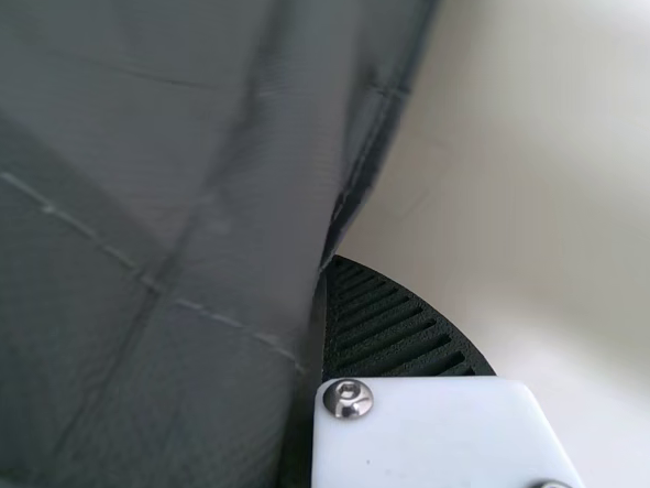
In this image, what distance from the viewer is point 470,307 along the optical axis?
21.9 cm

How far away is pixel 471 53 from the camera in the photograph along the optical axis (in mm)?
278

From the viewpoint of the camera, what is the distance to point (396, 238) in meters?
0.253

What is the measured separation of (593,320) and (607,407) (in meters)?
0.036

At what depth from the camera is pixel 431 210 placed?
0.817 feet

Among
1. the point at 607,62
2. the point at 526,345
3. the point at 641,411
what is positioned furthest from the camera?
the point at 607,62

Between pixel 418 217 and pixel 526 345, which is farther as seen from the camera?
pixel 418 217

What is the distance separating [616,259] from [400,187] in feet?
0.391

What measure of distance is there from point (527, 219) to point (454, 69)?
0.118 m

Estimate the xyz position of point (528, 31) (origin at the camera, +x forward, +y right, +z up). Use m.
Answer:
(0.263, 0.127, 0.132)

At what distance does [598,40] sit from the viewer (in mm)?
239

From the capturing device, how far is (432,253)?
0.239m

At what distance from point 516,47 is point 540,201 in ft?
0.353

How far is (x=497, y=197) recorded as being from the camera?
233 millimetres

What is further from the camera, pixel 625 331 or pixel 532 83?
pixel 532 83

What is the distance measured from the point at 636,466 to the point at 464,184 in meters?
0.150

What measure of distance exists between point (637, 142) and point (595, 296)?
8.2 cm

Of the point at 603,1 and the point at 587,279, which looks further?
the point at 603,1

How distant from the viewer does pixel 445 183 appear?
0.252 metres

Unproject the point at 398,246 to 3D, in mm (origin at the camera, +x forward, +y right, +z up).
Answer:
(250, 43, -1)

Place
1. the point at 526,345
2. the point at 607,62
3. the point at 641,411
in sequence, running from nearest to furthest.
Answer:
the point at 641,411
the point at 526,345
the point at 607,62

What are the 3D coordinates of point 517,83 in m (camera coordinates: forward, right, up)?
(0.253, 0.115, 0.096)

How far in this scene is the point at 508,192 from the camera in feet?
0.759
